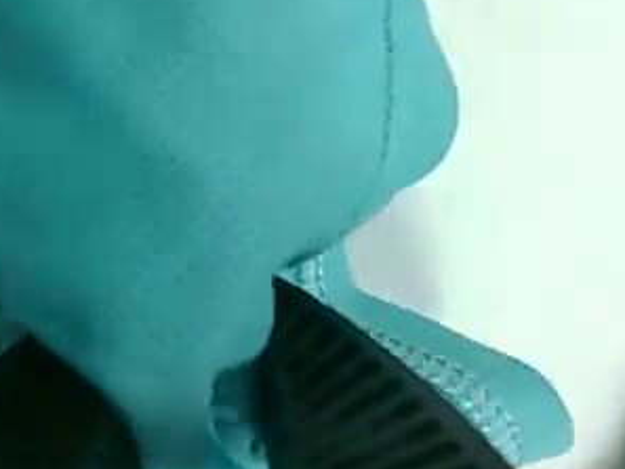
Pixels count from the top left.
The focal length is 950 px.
Along the camera's viewing axis, point (461,287) is 222 mm out.
Along the camera's viewing axis, point (320,348) is 115 mm out.
The depth of point (514,198) is 218 mm.
Point (594,205) lies at roughly 222 mm from the camera.
